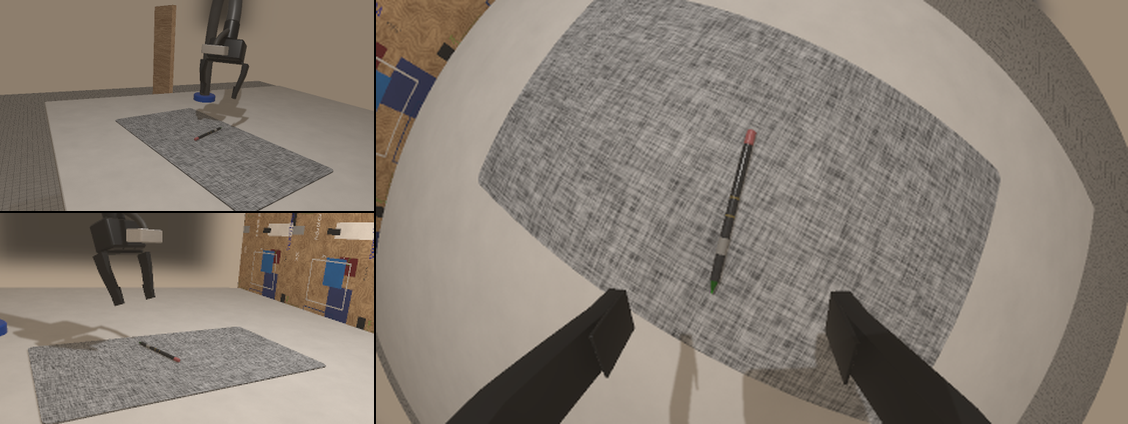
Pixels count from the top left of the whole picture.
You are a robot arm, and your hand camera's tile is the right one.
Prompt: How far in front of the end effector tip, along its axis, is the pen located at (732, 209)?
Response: ~10.4cm

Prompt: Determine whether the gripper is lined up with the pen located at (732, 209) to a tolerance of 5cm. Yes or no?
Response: yes

